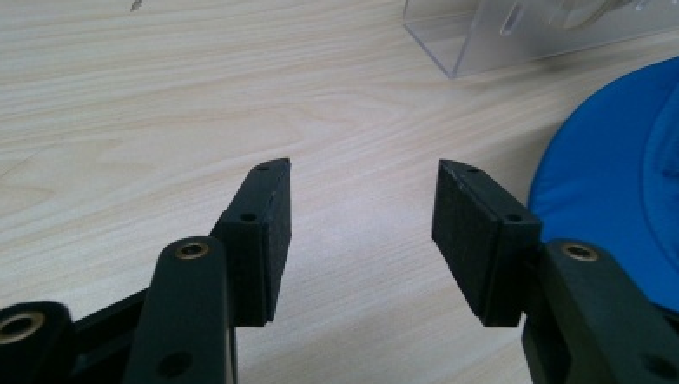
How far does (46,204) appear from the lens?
0.160 metres

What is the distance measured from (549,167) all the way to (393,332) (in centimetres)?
10.2

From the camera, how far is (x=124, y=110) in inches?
7.68

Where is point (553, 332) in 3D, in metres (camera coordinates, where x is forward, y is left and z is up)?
(0.070, -0.040, -0.026)

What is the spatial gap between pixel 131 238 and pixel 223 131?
6.9 cm

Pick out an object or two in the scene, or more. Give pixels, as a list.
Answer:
- clear stand (527, 30)

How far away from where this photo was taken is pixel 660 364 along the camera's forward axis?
49mm

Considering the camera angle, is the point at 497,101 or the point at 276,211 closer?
the point at 276,211

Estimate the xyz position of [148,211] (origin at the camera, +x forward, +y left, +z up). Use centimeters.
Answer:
(16.3, 8.3, -0.8)

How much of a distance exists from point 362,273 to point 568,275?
99mm

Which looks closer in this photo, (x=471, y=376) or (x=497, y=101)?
(x=471, y=376)

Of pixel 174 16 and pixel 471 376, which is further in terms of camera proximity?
pixel 174 16

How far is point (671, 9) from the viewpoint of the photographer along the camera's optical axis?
27.3cm

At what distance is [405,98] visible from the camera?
222 mm

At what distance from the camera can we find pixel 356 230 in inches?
6.62

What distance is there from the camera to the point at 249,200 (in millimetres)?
86

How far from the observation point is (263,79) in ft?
0.721

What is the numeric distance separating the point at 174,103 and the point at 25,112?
0.072 metres
